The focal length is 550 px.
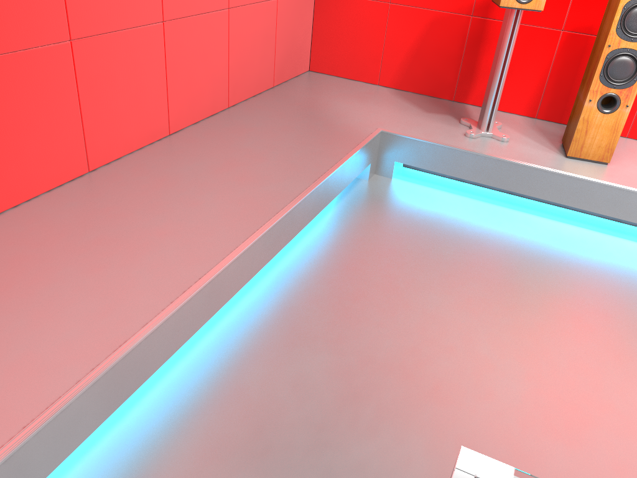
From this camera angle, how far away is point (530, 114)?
129 inches

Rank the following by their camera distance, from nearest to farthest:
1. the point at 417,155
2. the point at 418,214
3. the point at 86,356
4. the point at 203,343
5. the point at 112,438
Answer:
the point at 86,356 < the point at 112,438 < the point at 203,343 < the point at 418,214 < the point at 417,155

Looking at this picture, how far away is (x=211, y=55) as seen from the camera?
2.68 m

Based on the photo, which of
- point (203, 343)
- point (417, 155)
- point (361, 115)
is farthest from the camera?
point (361, 115)

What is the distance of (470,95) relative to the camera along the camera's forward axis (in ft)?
11.1

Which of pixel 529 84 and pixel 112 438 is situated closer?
pixel 112 438

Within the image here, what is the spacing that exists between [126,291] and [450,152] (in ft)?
5.92

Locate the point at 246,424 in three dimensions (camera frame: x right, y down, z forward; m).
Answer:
(-0.20, 0.51, 1.51)

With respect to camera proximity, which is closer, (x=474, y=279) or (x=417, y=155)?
(x=474, y=279)

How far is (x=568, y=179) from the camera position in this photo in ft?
8.49

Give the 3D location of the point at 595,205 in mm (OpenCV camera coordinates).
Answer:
(1298, -156, 2589)

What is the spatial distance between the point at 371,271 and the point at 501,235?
0.73 metres

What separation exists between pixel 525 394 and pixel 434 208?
47.0 inches

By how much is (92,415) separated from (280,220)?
0.93m

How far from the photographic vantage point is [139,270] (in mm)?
1651

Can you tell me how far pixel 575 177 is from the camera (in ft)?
8.44

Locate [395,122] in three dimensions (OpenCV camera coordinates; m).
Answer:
(0.42, -0.63, 3.00)

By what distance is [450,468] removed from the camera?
1.45 m

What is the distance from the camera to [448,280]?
7.20ft

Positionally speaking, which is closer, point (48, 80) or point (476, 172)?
point (48, 80)

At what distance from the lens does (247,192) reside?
214 centimetres

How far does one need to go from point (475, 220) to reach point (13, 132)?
6.44ft

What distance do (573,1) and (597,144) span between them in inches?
33.1
